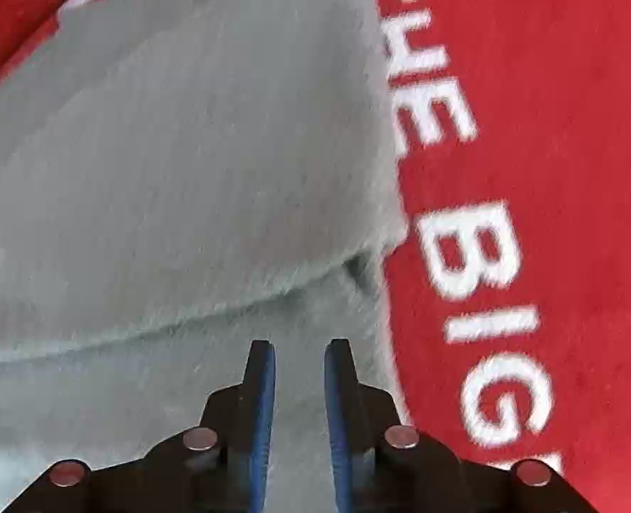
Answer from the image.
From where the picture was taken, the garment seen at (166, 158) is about 0.17 m away.
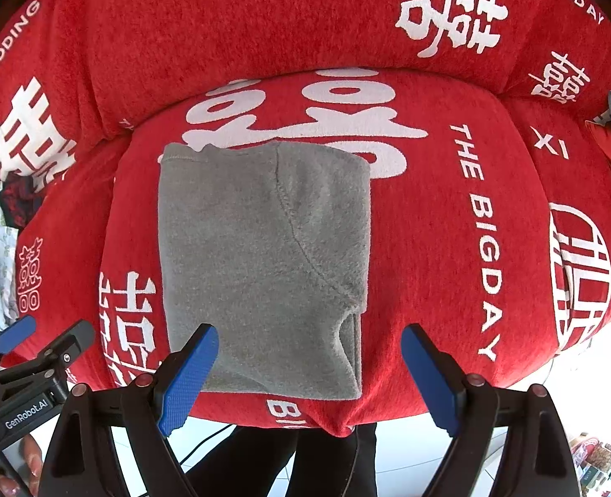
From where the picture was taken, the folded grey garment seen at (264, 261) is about 0.23 m away.
